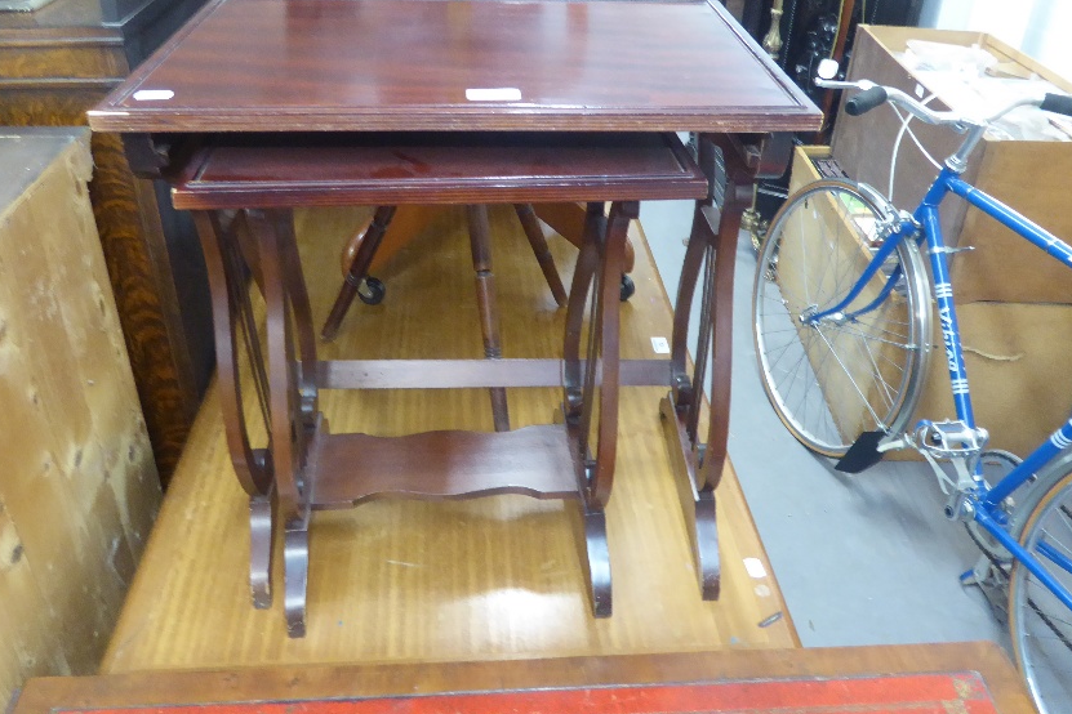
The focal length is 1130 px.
**Question:** I'd like the distance from the camera to the polished table top at <456, 68>. I need it in millimeters. Number only.
**Answer:** 905

**Question:** Depth of the spot at pixel <390, 645> from the viewer (millimeters)? Number only.
**Answer:** 1026

**Question:** Which sits further from the lens, the spot at pixel <519, 312> or the spot at pixel <592, 106>?
**Answer:** spot at pixel <519, 312>

**Question:** How much distance separates the camera from the spot at pixel <423, 405> (millimeters)? Number only.
**Answer:** 1315

**Question:** How far do you reckon the polished table top at <456, 68> is from the spot at pixel <423, 405> (millimeters)? Number only.
**Answer:** 510

